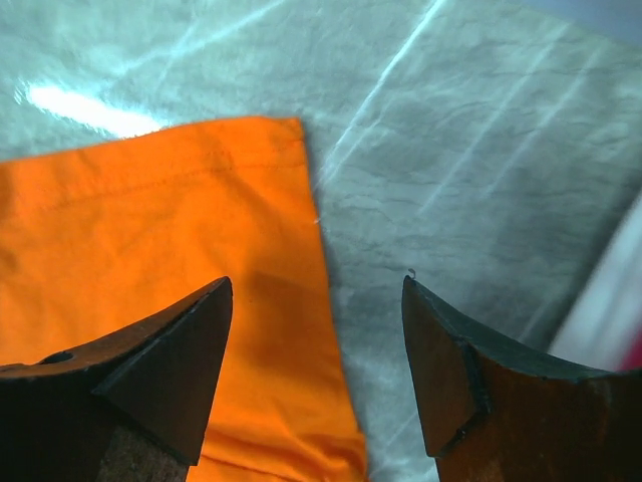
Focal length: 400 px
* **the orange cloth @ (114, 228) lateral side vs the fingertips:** left
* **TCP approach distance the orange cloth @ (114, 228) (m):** 0.024
